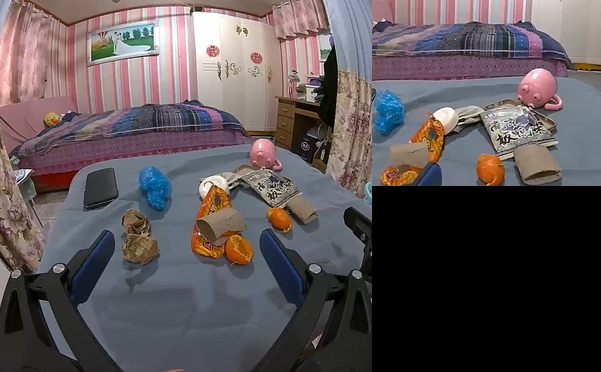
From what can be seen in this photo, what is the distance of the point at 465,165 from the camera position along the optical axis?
28.7 cm

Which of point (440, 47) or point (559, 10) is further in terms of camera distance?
point (559, 10)

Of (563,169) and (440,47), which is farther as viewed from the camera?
(440,47)

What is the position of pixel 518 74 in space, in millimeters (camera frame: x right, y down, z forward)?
(204, -122, 1334)

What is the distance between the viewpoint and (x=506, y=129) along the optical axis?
0.33 meters

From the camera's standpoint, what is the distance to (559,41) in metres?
2.59

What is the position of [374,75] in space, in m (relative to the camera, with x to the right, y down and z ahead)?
(-0.828, -0.129, 1.387)

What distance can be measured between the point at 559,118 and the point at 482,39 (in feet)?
3.44

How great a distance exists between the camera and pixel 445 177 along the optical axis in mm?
263

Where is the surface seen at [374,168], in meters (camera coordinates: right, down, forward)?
(-0.177, 0.109, 0.276)

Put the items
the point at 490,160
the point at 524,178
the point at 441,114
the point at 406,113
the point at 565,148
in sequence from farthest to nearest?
the point at 406,113, the point at 441,114, the point at 565,148, the point at 490,160, the point at 524,178

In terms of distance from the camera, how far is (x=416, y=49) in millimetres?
1347

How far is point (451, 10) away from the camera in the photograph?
122.23 inches

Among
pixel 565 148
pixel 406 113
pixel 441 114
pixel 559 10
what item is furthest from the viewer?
pixel 559 10

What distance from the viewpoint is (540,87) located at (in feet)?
1.41

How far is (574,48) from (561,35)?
259mm

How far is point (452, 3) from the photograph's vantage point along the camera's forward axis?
3.06 metres

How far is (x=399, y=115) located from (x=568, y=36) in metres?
2.62

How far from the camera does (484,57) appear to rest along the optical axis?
51.54 inches

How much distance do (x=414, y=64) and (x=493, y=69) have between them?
526 millimetres

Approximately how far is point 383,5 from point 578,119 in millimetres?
3399

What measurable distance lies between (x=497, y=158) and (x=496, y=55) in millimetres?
1083

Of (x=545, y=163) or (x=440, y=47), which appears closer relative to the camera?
(x=545, y=163)
